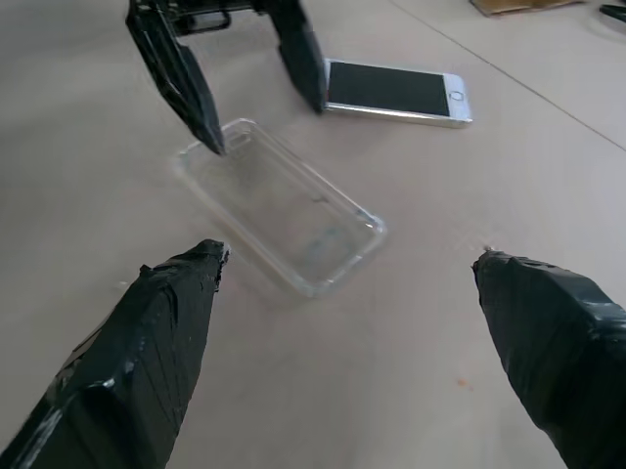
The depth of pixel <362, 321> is 0.184 meters.
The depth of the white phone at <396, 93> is 0.281 meters.
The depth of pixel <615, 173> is 0.250 meters.
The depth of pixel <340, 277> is 0.197 meters.
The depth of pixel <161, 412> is 0.066 meters.
